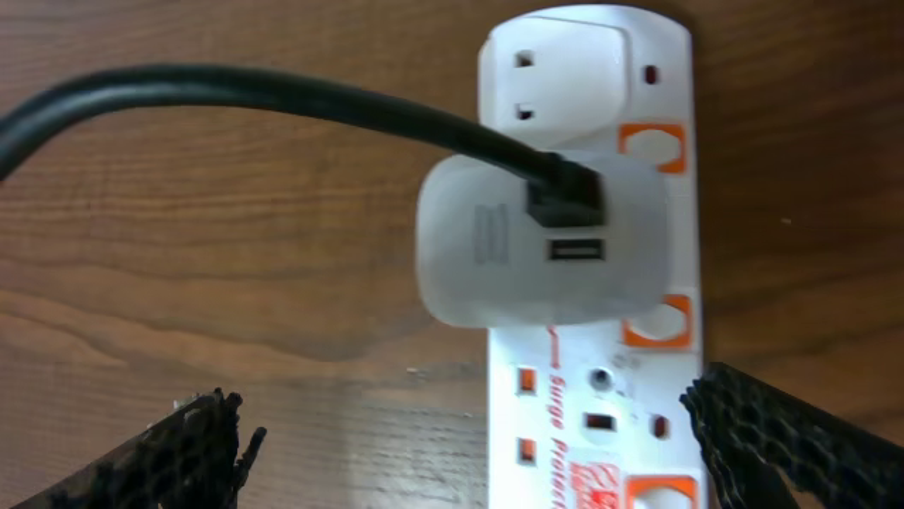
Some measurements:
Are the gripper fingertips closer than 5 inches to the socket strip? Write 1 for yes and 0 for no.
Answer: 1
